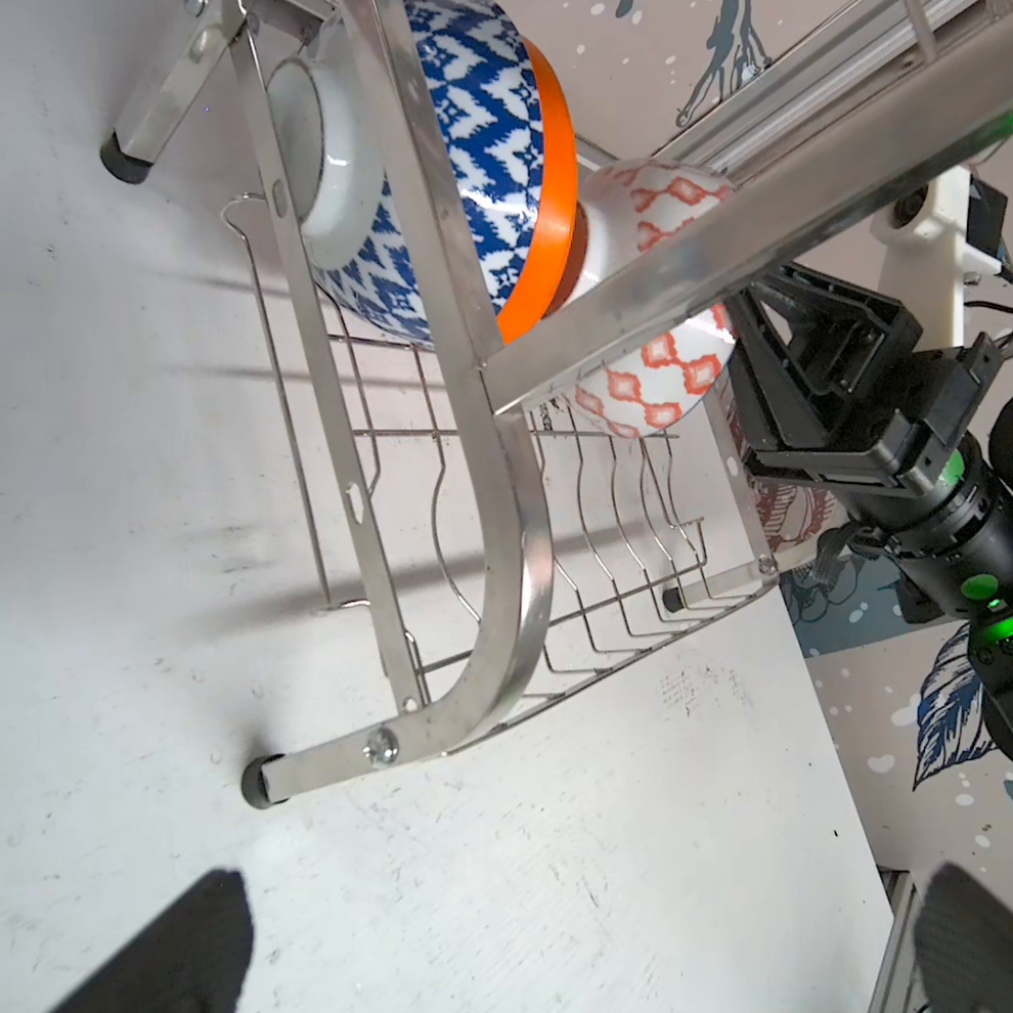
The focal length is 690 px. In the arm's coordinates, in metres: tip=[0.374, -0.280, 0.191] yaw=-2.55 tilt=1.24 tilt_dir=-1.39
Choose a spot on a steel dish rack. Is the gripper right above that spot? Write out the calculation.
Steel dish rack: pixel (921, 76)
Where the gripper would land: (79, 950)
Offset right in the image: about -0.007 m, after correcting for the viewing angle (in raw pixels, the point is right of the landing spot)
Offset up in the image: about 0.097 m
Image right, in the arm's axes = (cos(yaw), sin(yaw)) = (cos(-2.55), sin(-2.55)) = (-0.830, -0.558)
Image up, in the arm's axes = (-sin(yaw), cos(yaw)) = (0.558, -0.830)
Move = offset right * image right + offset up * image up = -0.007 * (-0.830, -0.558) + 0.097 * (0.558, -0.830) = (0.060, -0.077) m
Goal = tip + move = (0.374, -0.280) + (0.060, -0.077) = (0.434, -0.357) m
Distance to move = sqrt(0.060^2 + (-0.077)^2) = 0.098 m
Lined up (within 0.02 m)? 0.098 >= 0.02, so no
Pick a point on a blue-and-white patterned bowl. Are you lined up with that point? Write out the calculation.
Blue-and-white patterned bowl: pixel (477, 68)
Where the gripper would land: (79, 950)
Offset right in the image: about -0.019 m, after correcting for the viewing angle (in raw pixels, the point is right of the landing spot)
Offset up in the image: about 0.207 m
Image right, in the arm's axes = (cos(yaw), sin(yaw)) = (cos(-2.55), sin(-2.55)) = (-0.830, -0.558)
Image up, in the arm's axes = (-sin(yaw), cos(yaw)) = (0.558, -0.830)
Move = offset right * image right + offset up * image up = -0.019 * (-0.830, -0.558) + 0.207 * (0.558, -0.830) = (0.131, -0.161) m
Goal = tip + move = (0.374, -0.280) + (0.131, -0.161) = (0.505, -0.441) m
Distance to move = sqrt(0.131^2 + (-0.161)^2) = 0.208 m
Lined up (within 0.02 m)? 0.208 >= 0.02, so no
